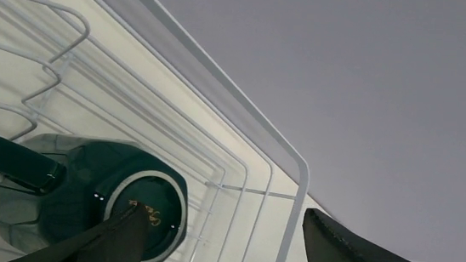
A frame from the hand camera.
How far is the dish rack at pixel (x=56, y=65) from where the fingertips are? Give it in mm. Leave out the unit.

193

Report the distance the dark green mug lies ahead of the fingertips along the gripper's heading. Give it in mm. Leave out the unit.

11

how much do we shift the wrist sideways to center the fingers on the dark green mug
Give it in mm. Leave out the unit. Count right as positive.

-72

